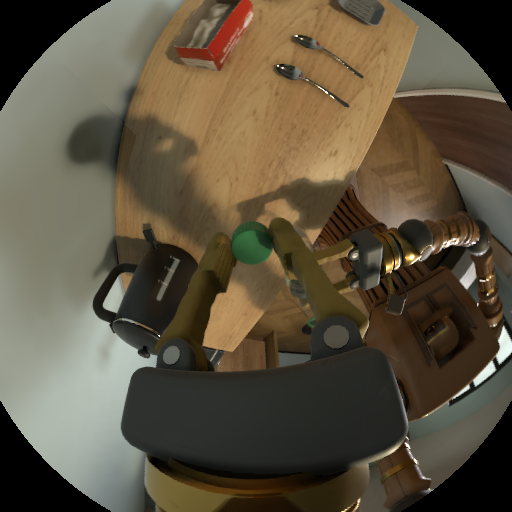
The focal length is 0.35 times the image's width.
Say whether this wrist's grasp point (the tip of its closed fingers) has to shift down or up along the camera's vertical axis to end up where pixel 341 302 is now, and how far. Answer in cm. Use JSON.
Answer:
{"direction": "down", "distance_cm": 2.9}

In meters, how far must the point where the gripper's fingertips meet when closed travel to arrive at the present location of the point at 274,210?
0.206

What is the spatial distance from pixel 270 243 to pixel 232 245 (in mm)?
27

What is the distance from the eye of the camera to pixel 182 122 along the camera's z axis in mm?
219

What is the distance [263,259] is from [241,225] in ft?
0.099

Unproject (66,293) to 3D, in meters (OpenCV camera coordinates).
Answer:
(-0.360, 0.071, 0.191)

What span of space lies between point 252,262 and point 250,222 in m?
0.030

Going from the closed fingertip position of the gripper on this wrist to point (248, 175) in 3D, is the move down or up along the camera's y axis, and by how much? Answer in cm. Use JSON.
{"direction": "up", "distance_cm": 12.8}

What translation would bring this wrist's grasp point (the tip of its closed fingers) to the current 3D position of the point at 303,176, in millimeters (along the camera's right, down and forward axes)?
(87, -130, 149)

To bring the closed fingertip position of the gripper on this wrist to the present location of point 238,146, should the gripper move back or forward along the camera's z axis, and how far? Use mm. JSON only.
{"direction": "forward", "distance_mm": 117}

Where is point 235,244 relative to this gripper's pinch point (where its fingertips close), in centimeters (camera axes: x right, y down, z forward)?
(-1.1, 0.3, -1.1)

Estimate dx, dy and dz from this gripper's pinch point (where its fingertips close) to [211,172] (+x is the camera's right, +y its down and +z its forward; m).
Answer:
(-0.074, -0.134, 0.142)

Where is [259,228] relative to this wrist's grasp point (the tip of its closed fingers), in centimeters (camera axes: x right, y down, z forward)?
(0.6, -0.8, -1.3)

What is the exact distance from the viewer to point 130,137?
0.218 meters

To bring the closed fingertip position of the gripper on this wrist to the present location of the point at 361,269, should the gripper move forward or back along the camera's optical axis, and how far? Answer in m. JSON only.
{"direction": "forward", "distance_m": 0.087}

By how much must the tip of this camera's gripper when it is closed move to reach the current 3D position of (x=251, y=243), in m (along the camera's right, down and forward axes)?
(0.000, 0.002, -0.011)

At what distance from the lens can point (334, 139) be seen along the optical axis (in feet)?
0.787

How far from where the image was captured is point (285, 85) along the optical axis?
187 mm

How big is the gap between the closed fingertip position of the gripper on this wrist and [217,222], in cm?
21.9

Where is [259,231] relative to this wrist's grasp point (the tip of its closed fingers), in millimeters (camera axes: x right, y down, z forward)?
(5, -6, -16)
